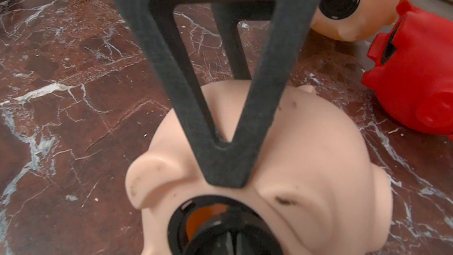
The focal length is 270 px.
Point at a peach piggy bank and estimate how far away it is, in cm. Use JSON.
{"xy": [317, 190], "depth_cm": 8.8}
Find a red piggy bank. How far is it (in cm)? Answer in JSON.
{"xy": [450, 74], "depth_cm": 20.1}
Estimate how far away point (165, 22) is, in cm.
8.4
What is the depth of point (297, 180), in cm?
8.9
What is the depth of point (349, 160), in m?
0.103
